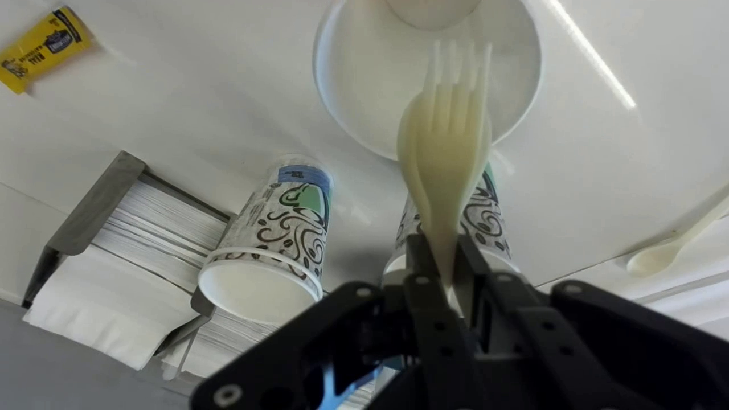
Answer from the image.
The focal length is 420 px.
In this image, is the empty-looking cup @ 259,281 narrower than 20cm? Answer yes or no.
yes
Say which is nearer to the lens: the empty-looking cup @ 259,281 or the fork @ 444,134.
the fork
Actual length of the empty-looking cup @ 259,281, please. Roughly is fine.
13cm
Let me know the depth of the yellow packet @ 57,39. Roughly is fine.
30cm
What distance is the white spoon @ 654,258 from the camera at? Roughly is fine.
38cm
